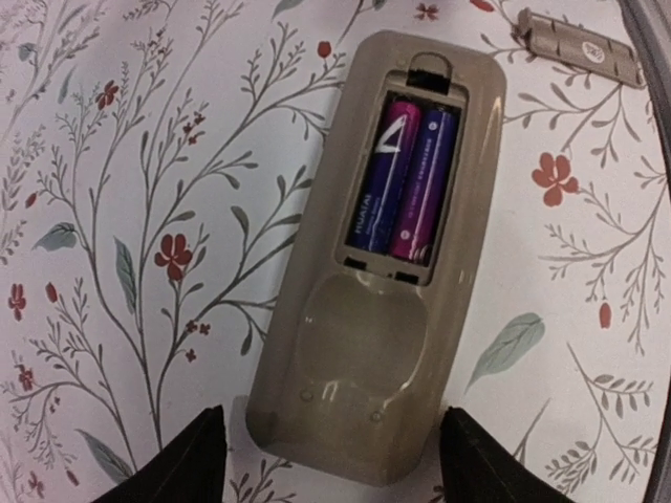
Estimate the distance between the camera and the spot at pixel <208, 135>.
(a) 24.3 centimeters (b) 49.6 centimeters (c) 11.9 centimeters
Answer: c
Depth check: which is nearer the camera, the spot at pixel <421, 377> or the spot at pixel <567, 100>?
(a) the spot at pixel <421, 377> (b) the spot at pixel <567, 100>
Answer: a
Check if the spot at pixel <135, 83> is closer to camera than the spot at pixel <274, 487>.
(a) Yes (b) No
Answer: b
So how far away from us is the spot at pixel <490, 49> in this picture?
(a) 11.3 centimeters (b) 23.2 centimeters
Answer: a
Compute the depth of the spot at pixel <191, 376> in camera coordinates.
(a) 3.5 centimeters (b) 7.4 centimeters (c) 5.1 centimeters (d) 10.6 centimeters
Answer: d
